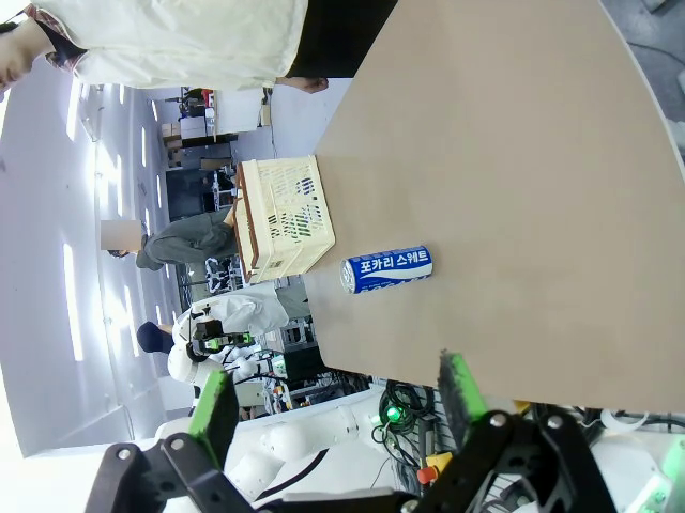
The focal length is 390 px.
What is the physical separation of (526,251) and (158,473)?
0.400 meters

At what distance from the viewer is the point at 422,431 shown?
0.881m

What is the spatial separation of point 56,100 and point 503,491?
165.55 inches

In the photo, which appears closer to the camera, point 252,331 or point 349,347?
point 349,347

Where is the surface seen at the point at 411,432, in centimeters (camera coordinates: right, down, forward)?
(18.5, 44.9, 95.1)

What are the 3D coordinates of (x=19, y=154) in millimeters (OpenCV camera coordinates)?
(-2364, -814, 1994)

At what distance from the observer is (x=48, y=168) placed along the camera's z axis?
8.388 ft

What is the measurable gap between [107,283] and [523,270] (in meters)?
4.818

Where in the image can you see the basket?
[284, 214]

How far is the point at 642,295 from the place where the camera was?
257 mm

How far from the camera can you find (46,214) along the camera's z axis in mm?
2490

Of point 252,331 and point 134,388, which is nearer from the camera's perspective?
point 252,331

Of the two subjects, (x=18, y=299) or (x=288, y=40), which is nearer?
(x=288, y=40)

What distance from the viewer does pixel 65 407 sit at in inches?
85.77

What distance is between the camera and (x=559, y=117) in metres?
0.310

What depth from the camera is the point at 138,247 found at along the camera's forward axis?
204.1 centimetres

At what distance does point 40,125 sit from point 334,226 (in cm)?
309.4

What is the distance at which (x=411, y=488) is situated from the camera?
0.997 meters
